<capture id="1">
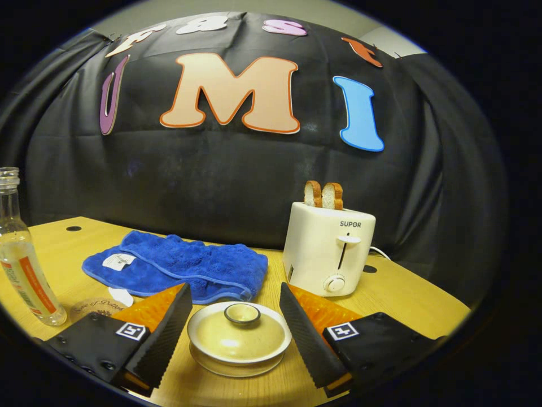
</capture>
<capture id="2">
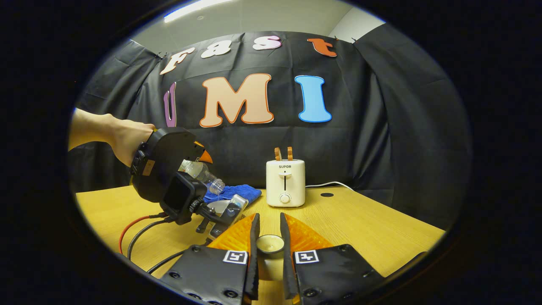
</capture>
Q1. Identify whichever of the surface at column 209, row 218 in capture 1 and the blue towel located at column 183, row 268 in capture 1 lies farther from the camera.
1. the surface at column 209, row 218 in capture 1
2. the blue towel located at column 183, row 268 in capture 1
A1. 1

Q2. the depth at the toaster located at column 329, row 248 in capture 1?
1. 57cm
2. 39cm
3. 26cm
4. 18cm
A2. 3

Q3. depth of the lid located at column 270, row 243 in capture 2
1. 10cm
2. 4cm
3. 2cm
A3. 1

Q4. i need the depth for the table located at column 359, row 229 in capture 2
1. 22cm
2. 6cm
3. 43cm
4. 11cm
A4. 1

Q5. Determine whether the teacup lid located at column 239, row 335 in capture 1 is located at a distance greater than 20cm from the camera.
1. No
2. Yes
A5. 1

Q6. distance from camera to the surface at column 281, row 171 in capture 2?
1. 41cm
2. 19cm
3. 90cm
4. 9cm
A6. 1

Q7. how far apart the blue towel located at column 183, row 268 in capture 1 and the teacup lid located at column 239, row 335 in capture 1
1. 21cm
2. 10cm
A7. 1

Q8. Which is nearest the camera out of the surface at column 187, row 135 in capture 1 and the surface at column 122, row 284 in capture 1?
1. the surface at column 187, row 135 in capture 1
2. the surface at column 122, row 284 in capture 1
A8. 2

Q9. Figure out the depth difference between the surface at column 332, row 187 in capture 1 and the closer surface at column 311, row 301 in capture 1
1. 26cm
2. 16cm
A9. 1

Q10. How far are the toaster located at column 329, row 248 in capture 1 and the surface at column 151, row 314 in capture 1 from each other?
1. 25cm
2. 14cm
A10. 1

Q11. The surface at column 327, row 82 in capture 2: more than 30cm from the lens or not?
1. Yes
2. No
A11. 1

